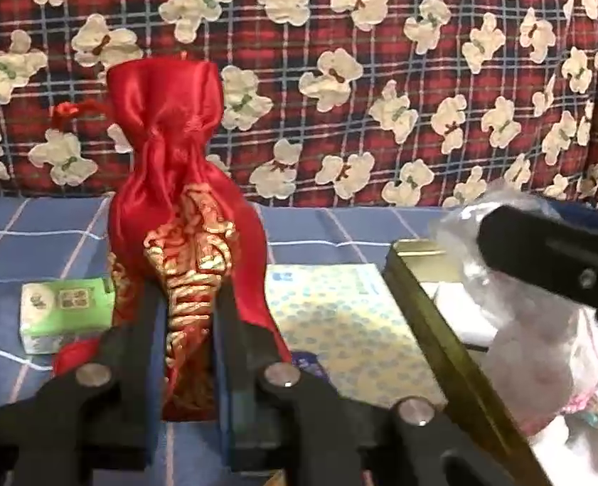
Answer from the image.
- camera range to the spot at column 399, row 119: 0.525 metres
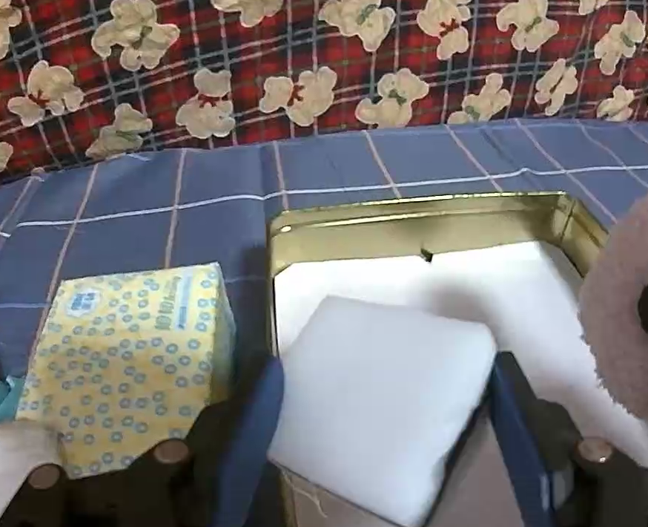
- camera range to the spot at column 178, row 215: 0.345 metres
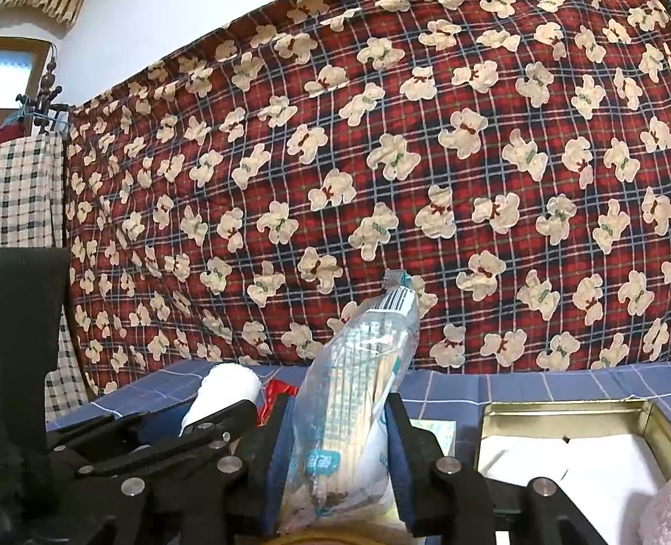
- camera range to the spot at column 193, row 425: 0.134 metres
